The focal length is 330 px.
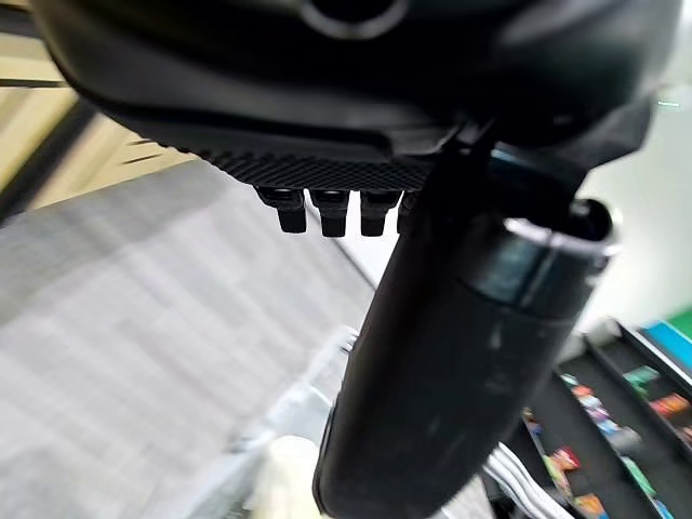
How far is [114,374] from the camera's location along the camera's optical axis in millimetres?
747

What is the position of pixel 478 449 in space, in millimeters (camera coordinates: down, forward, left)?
(37, 68, -24)

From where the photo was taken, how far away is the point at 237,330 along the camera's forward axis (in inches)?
46.19

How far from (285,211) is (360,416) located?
106 mm

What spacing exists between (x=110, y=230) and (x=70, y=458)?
61.1 centimetres

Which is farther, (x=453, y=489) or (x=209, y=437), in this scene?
(x=209, y=437)

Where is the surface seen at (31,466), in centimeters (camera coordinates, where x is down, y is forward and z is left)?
(33.6, 55.1, 56.8)

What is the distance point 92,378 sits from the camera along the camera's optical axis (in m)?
0.705

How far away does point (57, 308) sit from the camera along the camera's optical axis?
72.4cm

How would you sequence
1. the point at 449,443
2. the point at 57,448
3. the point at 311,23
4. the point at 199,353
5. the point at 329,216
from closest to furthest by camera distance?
the point at 311,23 < the point at 449,443 < the point at 329,216 < the point at 57,448 < the point at 199,353

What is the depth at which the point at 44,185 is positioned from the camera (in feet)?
2.247

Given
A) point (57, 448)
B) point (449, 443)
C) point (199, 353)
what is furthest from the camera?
point (199, 353)

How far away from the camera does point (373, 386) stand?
0.069 meters

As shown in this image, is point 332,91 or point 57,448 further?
point 57,448

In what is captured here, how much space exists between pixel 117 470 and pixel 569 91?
905 millimetres

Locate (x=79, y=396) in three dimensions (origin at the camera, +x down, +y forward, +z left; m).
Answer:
(0.256, 0.670, 0.578)

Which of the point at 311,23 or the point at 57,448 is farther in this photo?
the point at 57,448

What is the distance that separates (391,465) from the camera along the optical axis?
0.074 m

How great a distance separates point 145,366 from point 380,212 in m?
0.903

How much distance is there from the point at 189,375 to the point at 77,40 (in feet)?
3.332

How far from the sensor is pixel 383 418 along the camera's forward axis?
0.225ft

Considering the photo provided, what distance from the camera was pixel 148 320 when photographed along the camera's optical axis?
0.891 meters

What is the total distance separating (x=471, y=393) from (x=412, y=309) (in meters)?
0.019
